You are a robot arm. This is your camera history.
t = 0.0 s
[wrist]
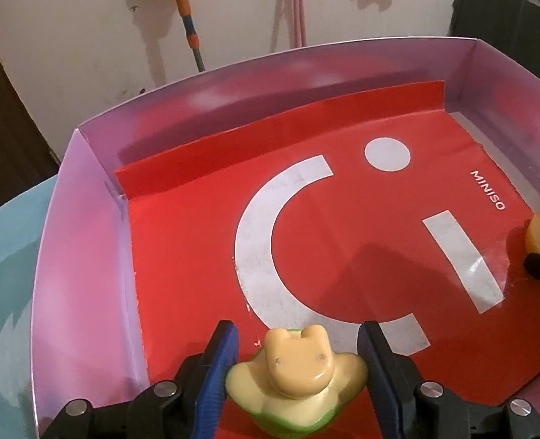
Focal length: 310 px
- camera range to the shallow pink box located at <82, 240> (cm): 14
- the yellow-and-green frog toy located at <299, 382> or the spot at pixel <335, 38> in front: yellow-and-green frog toy located at <299, 382>
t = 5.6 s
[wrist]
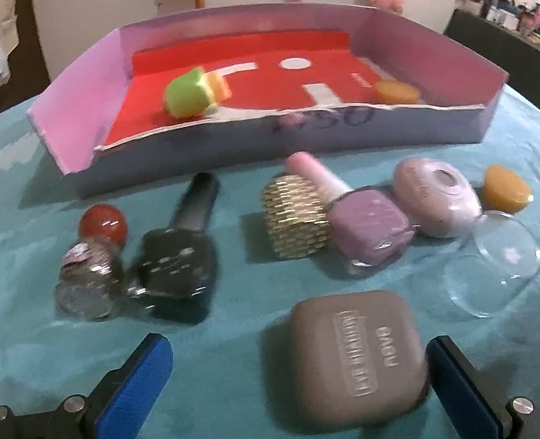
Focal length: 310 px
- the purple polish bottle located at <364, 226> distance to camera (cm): 13
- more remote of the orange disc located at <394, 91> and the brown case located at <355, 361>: orange disc
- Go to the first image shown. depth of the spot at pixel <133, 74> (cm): 97
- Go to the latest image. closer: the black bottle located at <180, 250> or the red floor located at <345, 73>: black bottle
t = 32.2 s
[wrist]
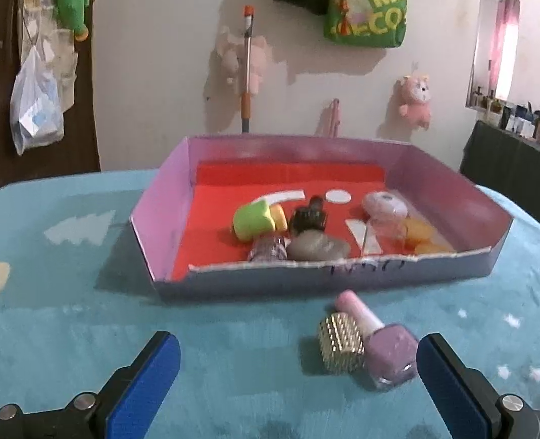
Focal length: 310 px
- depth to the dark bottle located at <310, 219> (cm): 30
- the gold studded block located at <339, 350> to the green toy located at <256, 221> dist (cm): 14
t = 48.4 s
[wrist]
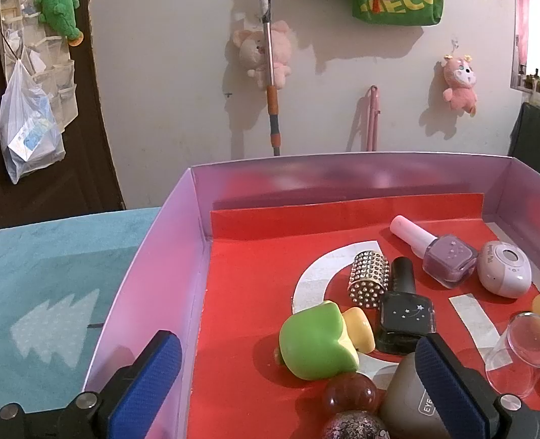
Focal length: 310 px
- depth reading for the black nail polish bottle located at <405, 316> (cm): 15
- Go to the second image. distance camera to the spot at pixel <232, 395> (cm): 10
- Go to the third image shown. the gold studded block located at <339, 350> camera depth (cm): 16
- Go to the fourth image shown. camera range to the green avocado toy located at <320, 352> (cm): 13
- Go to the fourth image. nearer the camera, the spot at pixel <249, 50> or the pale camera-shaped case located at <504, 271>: pale camera-shaped case located at <504, 271>
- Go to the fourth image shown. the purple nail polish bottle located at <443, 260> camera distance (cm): 20
